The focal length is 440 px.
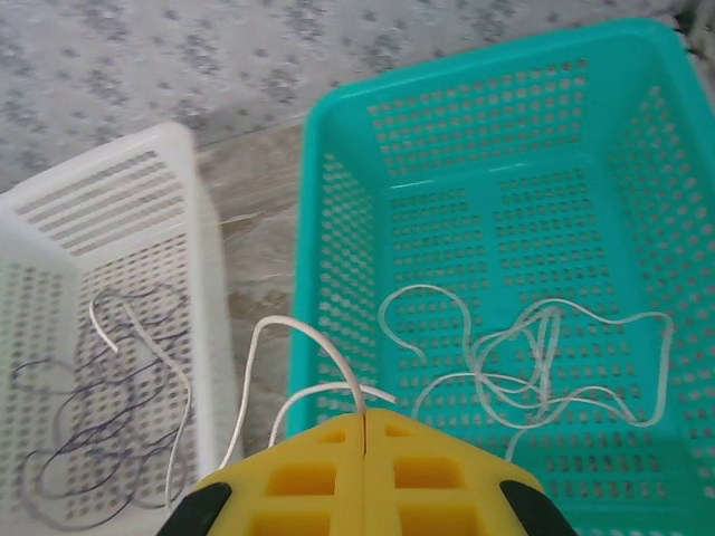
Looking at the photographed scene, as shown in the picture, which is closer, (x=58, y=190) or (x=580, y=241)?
(x=580, y=241)

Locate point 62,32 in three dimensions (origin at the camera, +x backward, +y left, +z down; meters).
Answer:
(-0.408, 0.280, -0.222)

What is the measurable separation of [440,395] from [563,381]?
3.50 inches

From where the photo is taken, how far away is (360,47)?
0.447 m

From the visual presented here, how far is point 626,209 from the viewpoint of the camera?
332 millimetres

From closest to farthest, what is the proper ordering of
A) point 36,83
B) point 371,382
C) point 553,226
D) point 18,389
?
point 371,382
point 553,226
point 18,389
point 36,83

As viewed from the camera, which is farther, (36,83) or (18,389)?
(36,83)

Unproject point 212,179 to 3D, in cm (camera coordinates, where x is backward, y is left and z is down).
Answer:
(-50.5, 16.9, -10.4)

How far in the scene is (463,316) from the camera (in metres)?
0.352

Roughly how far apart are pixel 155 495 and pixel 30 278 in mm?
265

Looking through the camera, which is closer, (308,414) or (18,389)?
(308,414)

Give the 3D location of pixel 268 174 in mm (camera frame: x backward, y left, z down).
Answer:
(-481, 100, -104)

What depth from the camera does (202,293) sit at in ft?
1.032

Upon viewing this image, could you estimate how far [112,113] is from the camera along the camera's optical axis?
49.7 centimetres

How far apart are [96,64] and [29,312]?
262 mm

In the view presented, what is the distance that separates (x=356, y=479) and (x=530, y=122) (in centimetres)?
36.0

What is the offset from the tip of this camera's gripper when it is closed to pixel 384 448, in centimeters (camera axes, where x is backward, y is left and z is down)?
(2.0, -0.3, -0.5)

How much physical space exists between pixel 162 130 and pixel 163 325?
0.615 ft

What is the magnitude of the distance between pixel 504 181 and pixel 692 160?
0.149 m

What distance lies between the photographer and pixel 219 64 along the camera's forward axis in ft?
1.479

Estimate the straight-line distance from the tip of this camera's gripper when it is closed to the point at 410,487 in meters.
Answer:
0.022

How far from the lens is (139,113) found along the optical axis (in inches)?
19.69

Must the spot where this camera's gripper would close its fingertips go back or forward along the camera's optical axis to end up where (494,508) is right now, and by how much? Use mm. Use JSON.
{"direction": "back", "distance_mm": 36}

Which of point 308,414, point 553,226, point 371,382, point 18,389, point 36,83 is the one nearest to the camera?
point 308,414

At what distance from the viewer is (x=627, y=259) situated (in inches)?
13.01

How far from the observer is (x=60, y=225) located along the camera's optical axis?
0.458 m

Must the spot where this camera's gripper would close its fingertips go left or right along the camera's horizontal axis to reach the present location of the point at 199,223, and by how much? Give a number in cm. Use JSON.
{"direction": "left", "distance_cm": 12.6}
